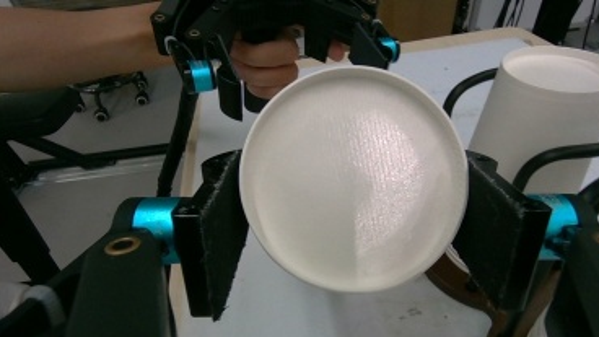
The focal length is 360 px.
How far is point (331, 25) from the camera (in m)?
0.221
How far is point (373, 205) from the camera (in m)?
0.093
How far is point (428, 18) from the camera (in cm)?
200.0
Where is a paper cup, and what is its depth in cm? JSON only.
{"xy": [354, 175], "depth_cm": 9.4}
